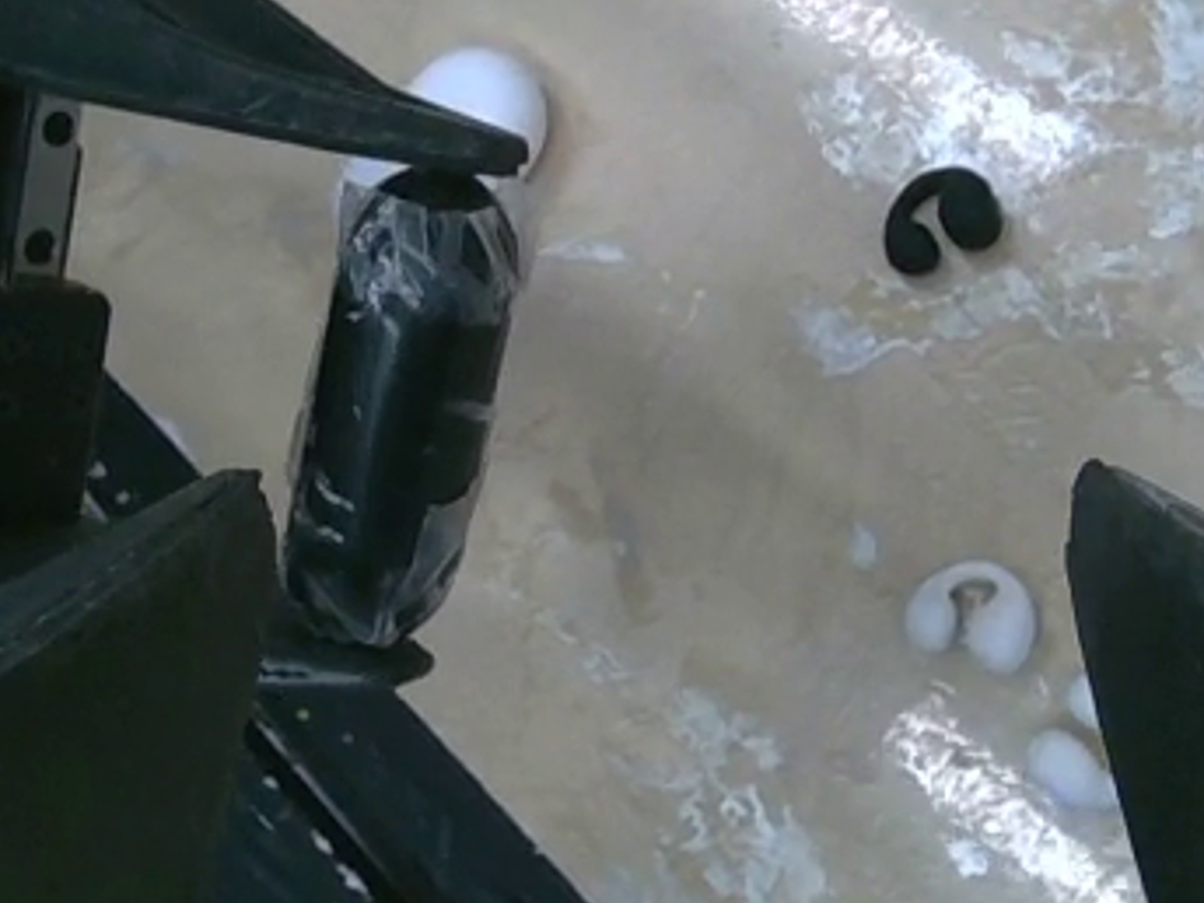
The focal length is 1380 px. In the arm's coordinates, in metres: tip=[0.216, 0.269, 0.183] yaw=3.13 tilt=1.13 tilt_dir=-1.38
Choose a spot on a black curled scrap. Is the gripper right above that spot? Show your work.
Black curled scrap: pixel (967, 201)
Going straight down, the gripper lands at: (967, 559)
Offset right in the picture ≈ 0.005 m
Offset up in the picture ≈ 0.078 m
Picture right, in the arm's axes = (cos(yaw), sin(yaw)) = (cos(3.13), sin(3.13)) = (-1.000, 0.012)
Picture up, in the arm's axes = (-sin(yaw), cos(yaw)) = (-0.012, -1.000)
Move = offset right · picture right + offset up · picture up = 0.005 · (-1.000, 0.012) + 0.078 · (-0.012, -1.000) = (-0.006, -0.078) m
Target = tip + move = (0.216, 0.269) + (-0.006, -0.078) = (0.210, 0.191) m
Length of the move = √((-0.006)² + (-0.078)²) = 0.078 m
Lined up (within 0.02 m)? 0.078 ≥ 0.02, so no
